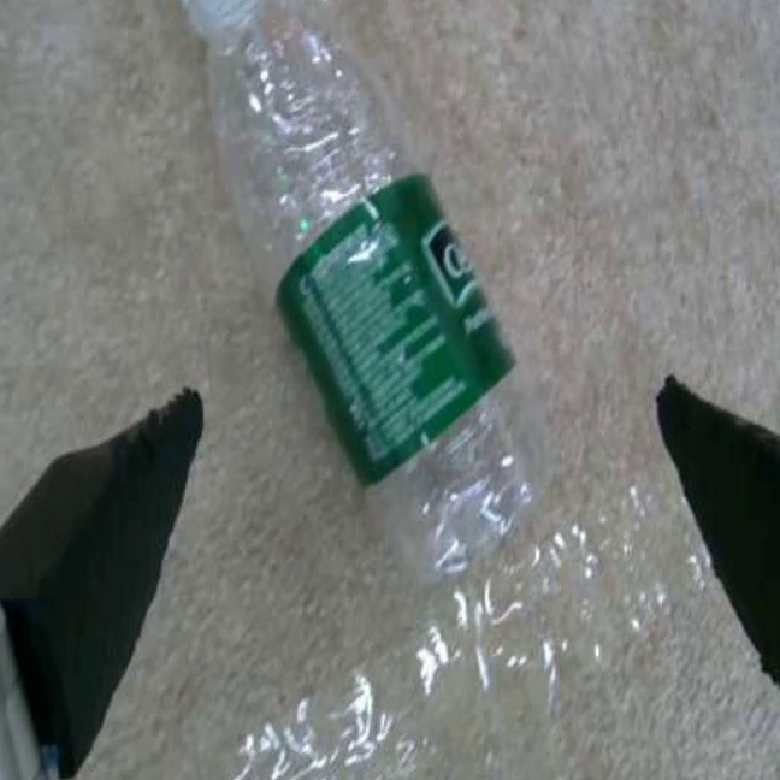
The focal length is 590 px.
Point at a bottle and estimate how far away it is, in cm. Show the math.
Location: (377, 330)
Edge pixels: (275, 296), (443, 217)
Span in pixels = √((443 - 275)² + (296 - 217)²) = 186 px
True span ≈ 5.6 cm
Distance from the camera = focal length · true span / span in pixels = 590 · 5.6 / 186 = 17.8 cm
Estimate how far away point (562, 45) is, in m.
0.279
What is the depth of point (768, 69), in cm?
32.9
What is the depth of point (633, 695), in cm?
23.3
